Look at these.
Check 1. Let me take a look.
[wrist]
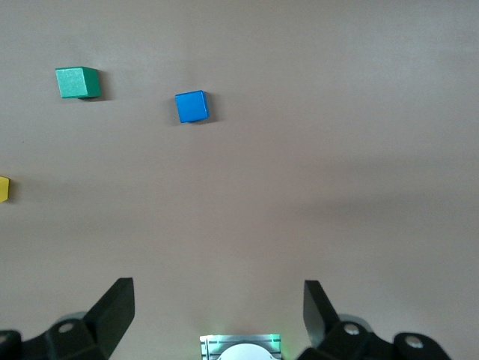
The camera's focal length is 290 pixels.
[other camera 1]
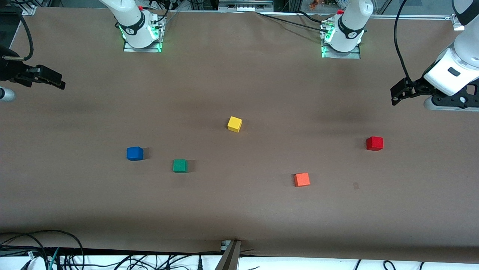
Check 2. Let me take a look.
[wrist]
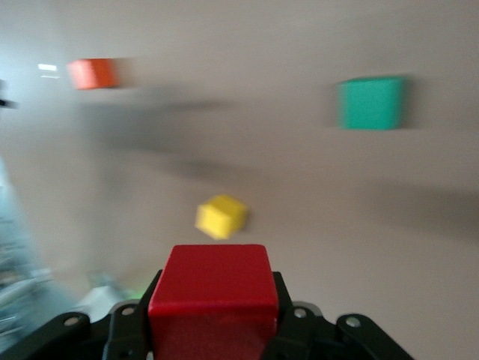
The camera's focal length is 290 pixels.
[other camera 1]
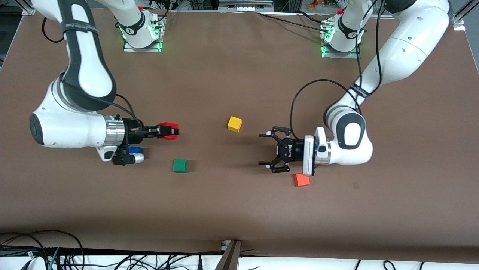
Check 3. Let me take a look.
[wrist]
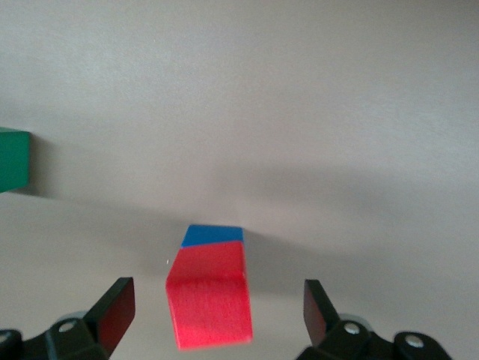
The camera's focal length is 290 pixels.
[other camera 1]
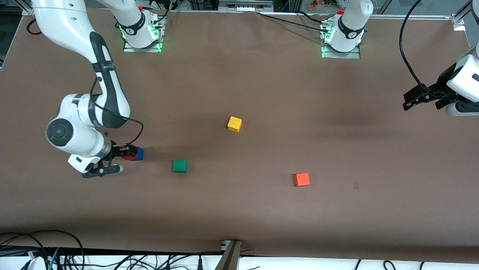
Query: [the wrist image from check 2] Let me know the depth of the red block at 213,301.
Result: 113 millimeters
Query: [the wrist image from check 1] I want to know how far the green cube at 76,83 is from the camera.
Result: 491 millimeters
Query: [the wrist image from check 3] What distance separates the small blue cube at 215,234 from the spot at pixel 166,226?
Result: 50 millimeters
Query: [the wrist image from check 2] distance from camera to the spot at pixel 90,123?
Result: 629 millimeters
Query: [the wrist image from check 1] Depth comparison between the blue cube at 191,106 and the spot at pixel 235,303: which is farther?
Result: the spot at pixel 235,303
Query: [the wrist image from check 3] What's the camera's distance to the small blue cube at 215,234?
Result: 244 millimeters
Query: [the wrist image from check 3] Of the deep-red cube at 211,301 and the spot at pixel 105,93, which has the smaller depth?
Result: the deep-red cube at 211,301
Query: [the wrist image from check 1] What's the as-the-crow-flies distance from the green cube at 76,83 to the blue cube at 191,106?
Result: 199 millimeters
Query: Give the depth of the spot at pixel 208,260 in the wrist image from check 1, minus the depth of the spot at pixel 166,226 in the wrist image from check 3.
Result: 380 millimeters
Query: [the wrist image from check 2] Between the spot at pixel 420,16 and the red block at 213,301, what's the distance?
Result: 316 millimeters
